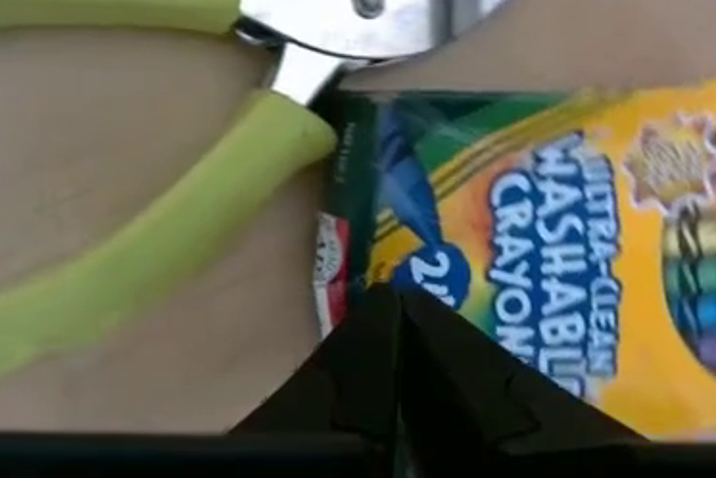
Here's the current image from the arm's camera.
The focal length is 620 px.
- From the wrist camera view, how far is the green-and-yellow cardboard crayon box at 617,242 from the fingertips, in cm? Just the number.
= 4.8
